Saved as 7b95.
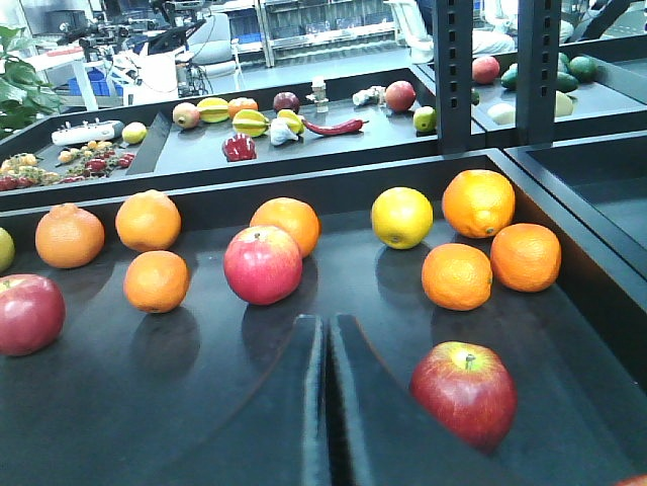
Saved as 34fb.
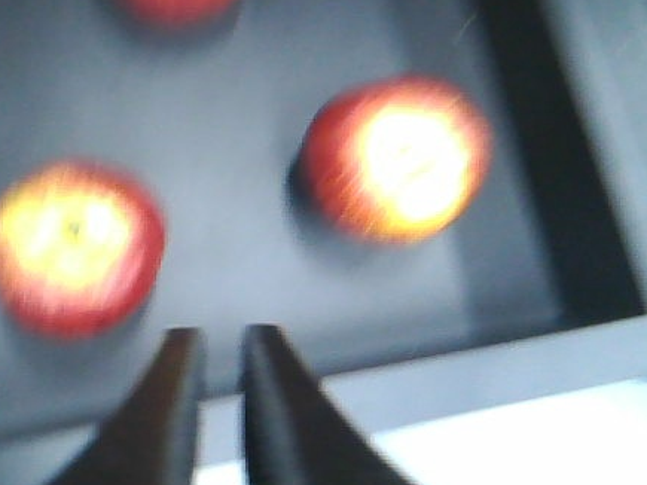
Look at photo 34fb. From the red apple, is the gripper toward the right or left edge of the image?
right
